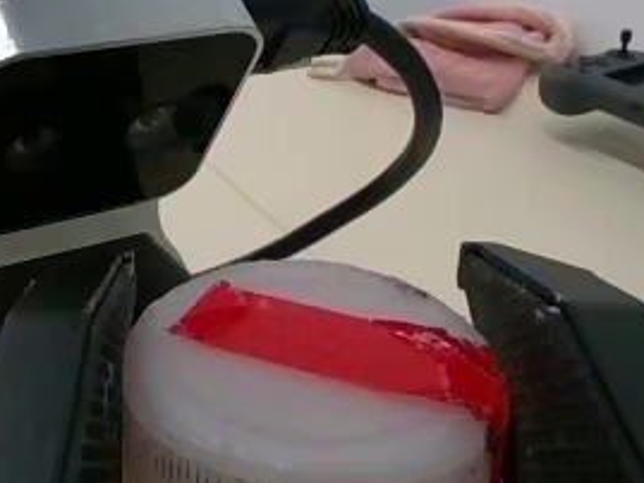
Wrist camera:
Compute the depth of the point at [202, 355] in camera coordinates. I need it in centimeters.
8.8 centimeters
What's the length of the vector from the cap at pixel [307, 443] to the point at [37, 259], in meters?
0.101 meters
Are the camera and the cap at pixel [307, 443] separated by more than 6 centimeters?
yep
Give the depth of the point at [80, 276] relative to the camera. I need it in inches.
3.4 inches
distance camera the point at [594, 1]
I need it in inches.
33.0 inches
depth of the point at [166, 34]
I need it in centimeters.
12.1 centimeters
